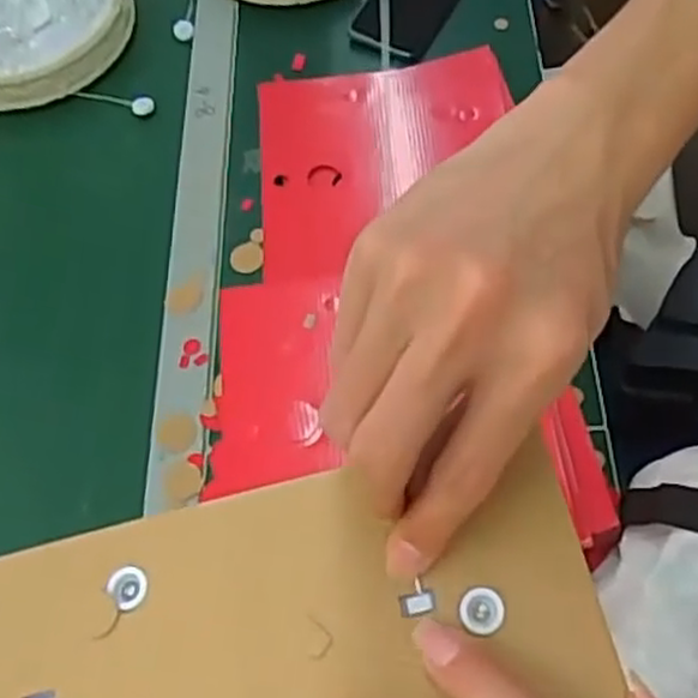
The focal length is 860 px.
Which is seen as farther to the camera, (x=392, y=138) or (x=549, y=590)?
(x=392, y=138)

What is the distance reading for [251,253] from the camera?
73.6 centimetres

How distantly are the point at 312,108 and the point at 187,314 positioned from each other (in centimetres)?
23.2

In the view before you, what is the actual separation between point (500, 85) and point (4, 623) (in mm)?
656

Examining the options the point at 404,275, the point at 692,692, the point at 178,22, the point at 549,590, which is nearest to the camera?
the point at 404,275

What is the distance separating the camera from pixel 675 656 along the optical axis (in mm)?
450

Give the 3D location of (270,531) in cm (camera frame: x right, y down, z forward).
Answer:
(-2.4, 5.6, 27.9)

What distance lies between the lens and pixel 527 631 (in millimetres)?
256

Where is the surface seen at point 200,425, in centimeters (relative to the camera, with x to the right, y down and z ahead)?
(-11.0, 5.5, 66.7)

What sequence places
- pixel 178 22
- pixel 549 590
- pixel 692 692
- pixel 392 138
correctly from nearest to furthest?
pixel 549 590 < pixel 692 692 < pixel 392 138 < pixel 178 22

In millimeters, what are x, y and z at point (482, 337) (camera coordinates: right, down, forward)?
(35, -4, 217)

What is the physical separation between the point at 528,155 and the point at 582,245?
3.7cm

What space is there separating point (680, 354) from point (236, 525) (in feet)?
2.90

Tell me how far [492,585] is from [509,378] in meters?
0.07

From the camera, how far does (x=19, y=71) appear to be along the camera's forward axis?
2.678 ft

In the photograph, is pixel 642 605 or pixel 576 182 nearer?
pixel 576 182

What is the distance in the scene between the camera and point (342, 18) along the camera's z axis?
0.85 meters

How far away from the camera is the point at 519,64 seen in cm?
81.2

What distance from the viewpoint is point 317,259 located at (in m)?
0.73

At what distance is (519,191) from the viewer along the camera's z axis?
0.24 meters

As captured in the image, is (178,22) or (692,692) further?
(178,22)

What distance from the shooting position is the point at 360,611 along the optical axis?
0.26m

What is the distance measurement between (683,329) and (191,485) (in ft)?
2.03
